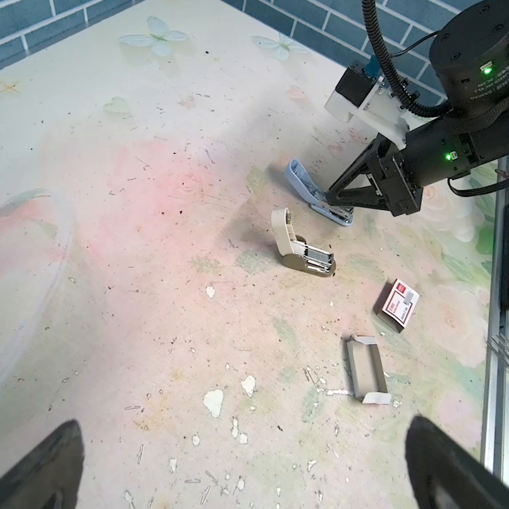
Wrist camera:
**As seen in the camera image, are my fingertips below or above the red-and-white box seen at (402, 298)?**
below

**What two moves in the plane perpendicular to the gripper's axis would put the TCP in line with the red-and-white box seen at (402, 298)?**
right by 7.5 inches; down by 5.4 inches

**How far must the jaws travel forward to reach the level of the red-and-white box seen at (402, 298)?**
9.8 inches

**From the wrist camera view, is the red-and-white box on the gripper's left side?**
no

